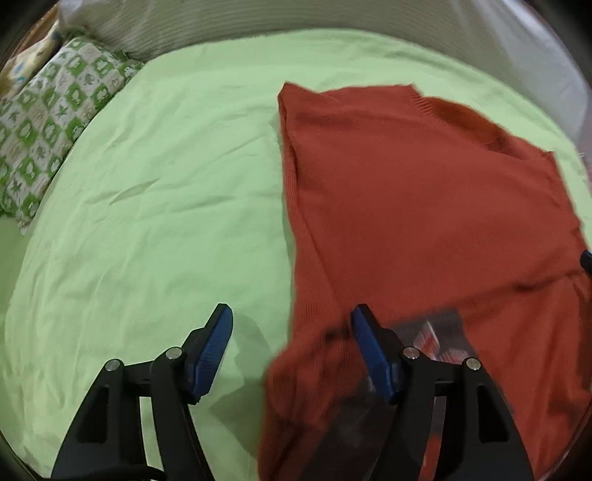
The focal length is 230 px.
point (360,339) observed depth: 9.8 cm
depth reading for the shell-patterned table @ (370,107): not found
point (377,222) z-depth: 14.2 cm
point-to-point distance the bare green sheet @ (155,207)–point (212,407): 15.2 cm
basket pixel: no basket in view
